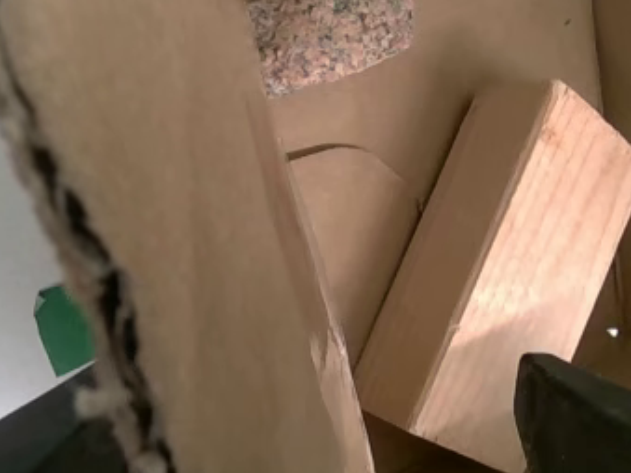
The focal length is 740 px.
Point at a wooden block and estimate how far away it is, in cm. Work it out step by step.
Location: (514, 243)
Edges: (431, 439), (576, 96)
Apparent size = √((576 − 431)² + (439 − 96)²) = 372 px
Real size ≈ 11.8 cm
Depth = focal length × real size / apparent size = 740 × 11.8 / 372 = 23.5 cm
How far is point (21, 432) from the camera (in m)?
0.08
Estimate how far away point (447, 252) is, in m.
0.24
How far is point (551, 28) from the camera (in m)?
0.28
